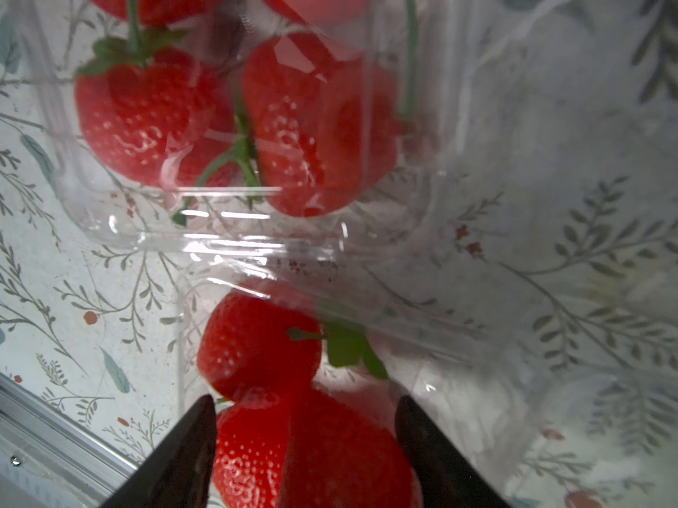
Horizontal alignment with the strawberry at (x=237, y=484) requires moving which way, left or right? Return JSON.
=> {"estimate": "left"}
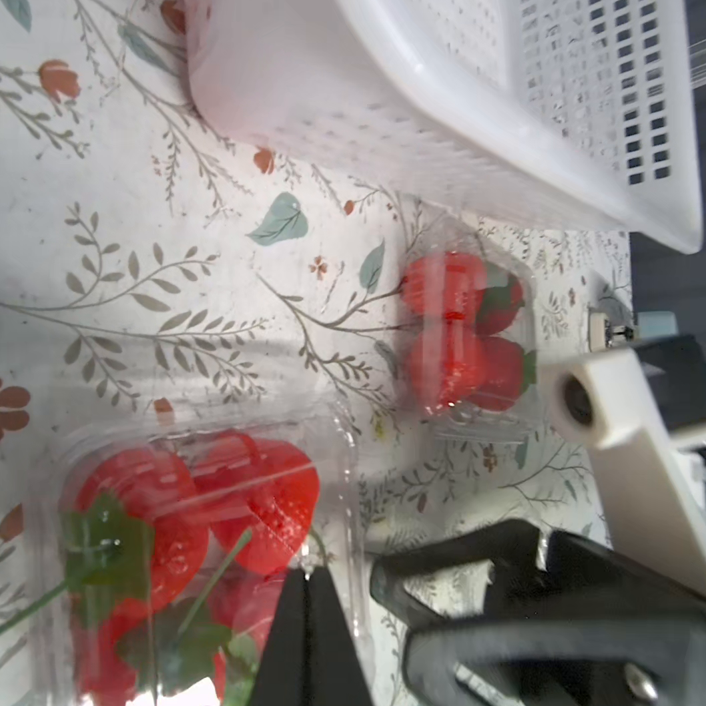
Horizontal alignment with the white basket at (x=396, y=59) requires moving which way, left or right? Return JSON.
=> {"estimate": "right"}
